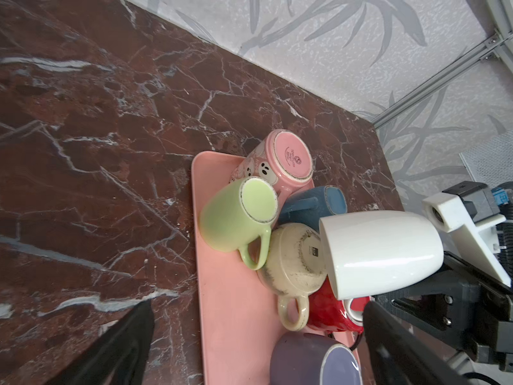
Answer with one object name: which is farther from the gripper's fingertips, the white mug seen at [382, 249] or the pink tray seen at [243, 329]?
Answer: The pink tray
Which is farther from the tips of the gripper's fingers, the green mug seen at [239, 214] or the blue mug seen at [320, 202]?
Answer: The blue mug
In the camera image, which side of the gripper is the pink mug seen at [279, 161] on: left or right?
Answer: Right
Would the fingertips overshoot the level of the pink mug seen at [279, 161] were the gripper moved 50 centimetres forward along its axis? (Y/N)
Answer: Y
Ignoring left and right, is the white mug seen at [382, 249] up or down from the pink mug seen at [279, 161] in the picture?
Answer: Down
